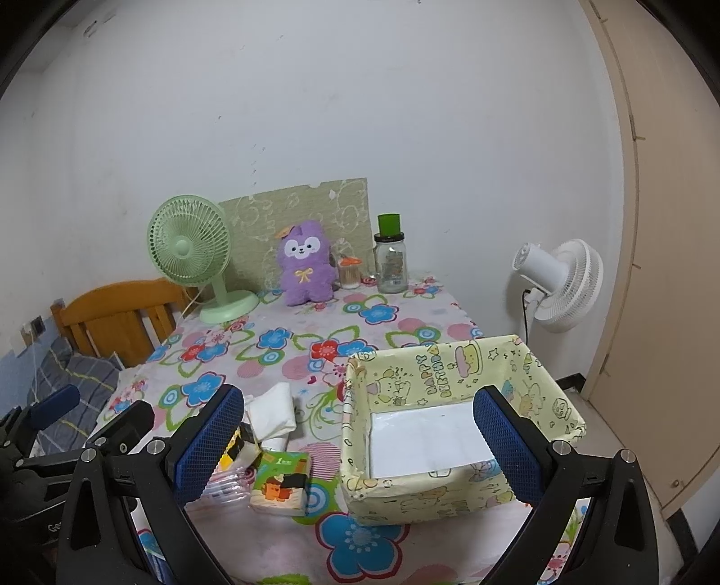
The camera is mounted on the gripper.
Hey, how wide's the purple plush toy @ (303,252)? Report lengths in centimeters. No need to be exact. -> 13 cm
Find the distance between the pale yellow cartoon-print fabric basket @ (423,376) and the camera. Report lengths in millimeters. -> 292 mm
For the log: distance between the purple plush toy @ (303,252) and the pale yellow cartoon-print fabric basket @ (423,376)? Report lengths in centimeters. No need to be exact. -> 47 cm
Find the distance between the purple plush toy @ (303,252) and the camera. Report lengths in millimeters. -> 658 mm
